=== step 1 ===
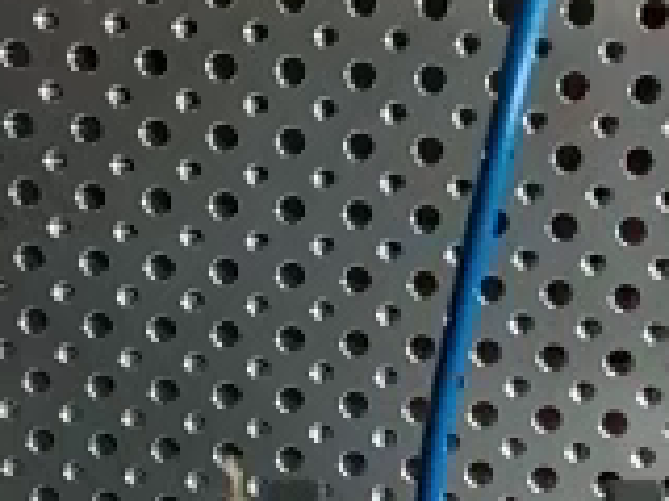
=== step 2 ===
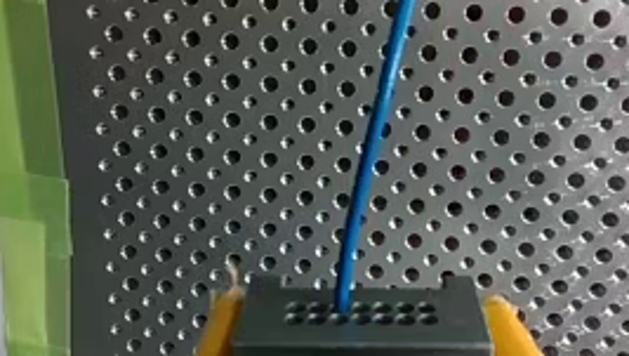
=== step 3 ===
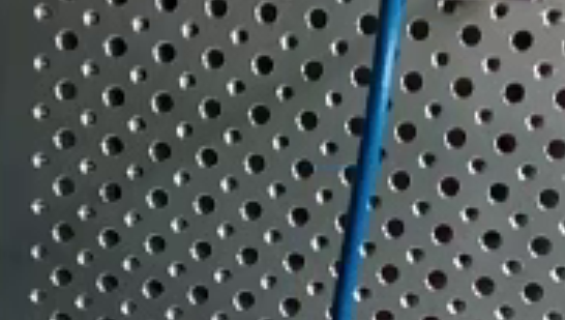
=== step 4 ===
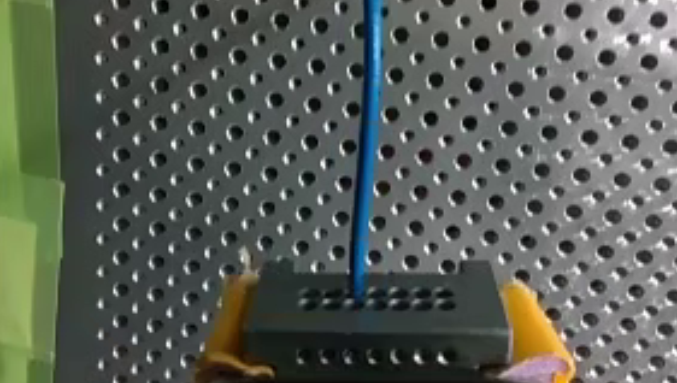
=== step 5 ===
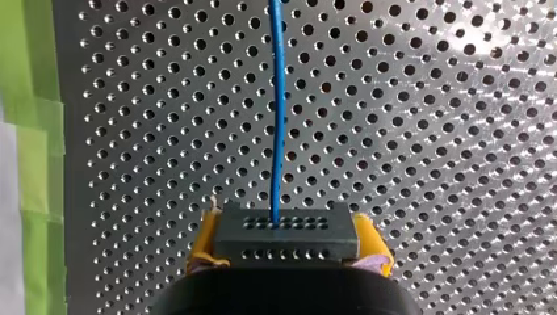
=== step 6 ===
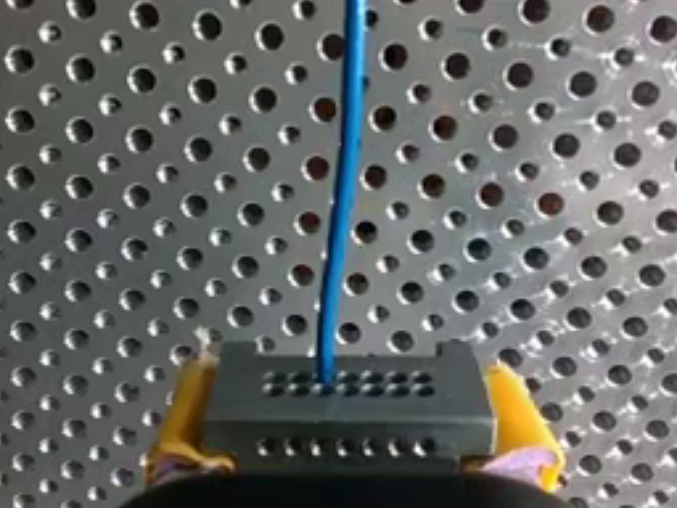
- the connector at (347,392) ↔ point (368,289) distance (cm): 17.1
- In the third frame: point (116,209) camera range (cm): 40.0
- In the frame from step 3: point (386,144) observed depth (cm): 37.4
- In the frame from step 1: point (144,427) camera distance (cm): 40.1
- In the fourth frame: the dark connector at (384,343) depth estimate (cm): 10.9
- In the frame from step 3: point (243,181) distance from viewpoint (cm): 38.9
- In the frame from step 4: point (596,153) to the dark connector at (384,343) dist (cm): 28.5
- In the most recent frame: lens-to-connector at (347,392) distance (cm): 11.5
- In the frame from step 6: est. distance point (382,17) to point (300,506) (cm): 20.0
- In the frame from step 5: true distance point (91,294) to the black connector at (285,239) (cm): 36.0
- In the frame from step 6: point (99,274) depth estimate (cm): 29.0
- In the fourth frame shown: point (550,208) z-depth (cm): 37.3
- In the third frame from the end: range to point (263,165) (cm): 38.5
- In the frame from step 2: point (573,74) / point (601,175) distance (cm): 5.5
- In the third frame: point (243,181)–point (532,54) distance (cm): 12.6
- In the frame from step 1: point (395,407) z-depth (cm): 38.5
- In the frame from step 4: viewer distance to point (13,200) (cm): 40.8
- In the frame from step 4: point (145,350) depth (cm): 42.7
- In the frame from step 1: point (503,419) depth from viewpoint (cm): 38.0
